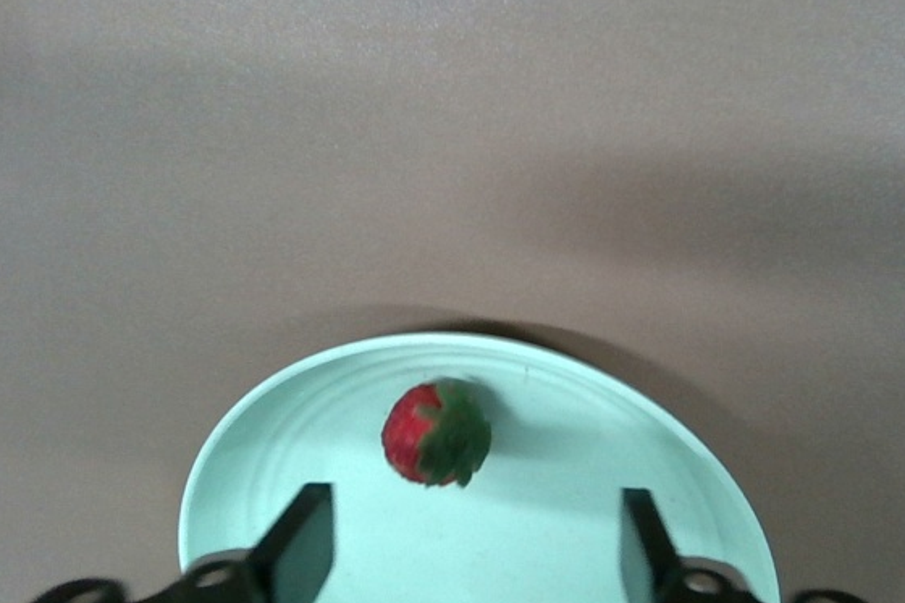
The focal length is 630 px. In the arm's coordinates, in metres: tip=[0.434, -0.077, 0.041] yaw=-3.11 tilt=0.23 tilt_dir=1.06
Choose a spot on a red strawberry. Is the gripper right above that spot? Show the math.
Red strawberry: pixel (437, 435)
Going straight down, the gripper lands at: (500, 450)
Offset right in the picture: about -0.013 m
Offset up in the picture: about 0.018 m
Picture right, in the arm's axes = (cos(yaw), sin(yaw)) = (cos(-3.11), sin(-3.11)) = (-1.000, -0.032)
Picture up, in the arm's axes = (-sin(yaw), cos(yaw)) = (0.032, -1.000)
Move = offset right * picture right + offset up * picture up = -0.013 * (-1.000, -0.032) + 0.018 * (0.032, -1.000) = (0.014, -0.018) m
Goal = tip + move = (0.434, -0.077) + (0.014, -0.018) = (0.448, -0.095) m
Distance to move = sqrt(0.014^2 + (-0.018)^2) = 0.023 m
Lined up (within 0.02 m)? 0.023 >= 0.02, so no
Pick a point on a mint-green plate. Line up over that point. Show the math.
Mint-green plate: pixel (487, 577)
Going straight down, the gripper lands at: (500, 450)
Offset right in the picture: about -0.007 m
Offset up in the picture: about -0.054 m
Picture right, in the arm's axes = (cos(yaw), sin(yaw)) = (cos(-3.11), sin(-3.11)) = (-1.000, -0.032)
Picture up, in the arm's axes = (-sin(yaw), cos(yaw)) = (0.032, -1.000)
Move = offset right * picture right + offset up * picture up = -0.007 * (-1.000, -0.032) + (-0.054) * (0.032, -1.000) = (0.005, 0.054) m
Goal = tip + move = (0.434, -0.077) + (0.005, 0.054) = (0.439, -0.023) m
Distance to move = sqrt(0.005^2 + 0.054^2) = 0.054 m
Lined up before the move (within 0.02 m)? 0.054 >= 0.02, so no
